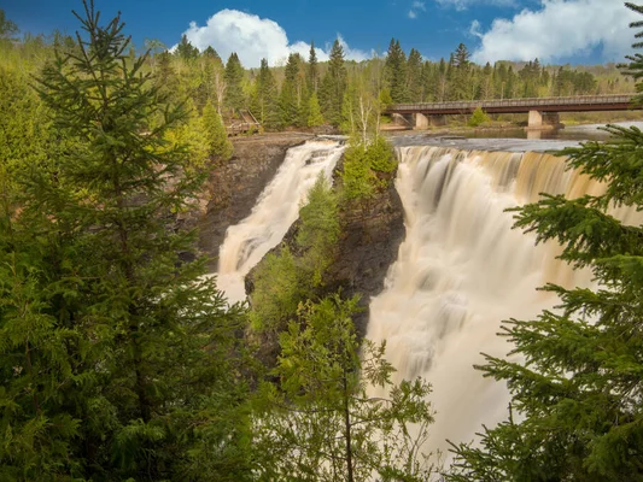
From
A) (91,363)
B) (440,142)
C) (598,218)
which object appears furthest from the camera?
(440,142)

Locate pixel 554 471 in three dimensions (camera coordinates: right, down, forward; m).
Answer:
(2.55, 2.52, 4.72)

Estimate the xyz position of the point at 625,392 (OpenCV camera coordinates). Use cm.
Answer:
(297, 148, 421)

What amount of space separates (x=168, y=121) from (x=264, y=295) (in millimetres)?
17227

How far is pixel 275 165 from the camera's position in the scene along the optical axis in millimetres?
37044

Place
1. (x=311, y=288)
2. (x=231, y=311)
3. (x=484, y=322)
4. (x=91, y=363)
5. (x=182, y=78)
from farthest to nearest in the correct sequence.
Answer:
1. (x=182, y=78)
2. (x=311, y=288)
3. (x=484, y=322)
4. (x=231, y=311)
5. (x=91, y=363)

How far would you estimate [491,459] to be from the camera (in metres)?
5.31

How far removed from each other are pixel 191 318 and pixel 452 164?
2221cm

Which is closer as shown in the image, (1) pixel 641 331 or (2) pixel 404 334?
(1) pixel 641 331

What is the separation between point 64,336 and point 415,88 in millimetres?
82345

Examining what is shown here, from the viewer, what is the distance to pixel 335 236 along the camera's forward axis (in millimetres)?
24630

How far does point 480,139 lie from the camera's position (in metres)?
39.9

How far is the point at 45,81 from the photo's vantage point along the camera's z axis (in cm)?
534

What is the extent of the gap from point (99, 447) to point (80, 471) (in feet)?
2.53

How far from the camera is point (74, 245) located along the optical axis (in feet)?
17.9

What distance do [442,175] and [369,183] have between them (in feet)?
14.1

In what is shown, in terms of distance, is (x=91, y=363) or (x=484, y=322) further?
(x=484, y=322)

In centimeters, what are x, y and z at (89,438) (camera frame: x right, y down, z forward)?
(-269, 229, 511)

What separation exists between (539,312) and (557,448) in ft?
45.0

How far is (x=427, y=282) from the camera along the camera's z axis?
2156 cm

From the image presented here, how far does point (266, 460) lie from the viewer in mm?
5232

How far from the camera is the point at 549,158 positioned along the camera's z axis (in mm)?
20833

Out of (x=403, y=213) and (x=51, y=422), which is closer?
(x=51, y=422)
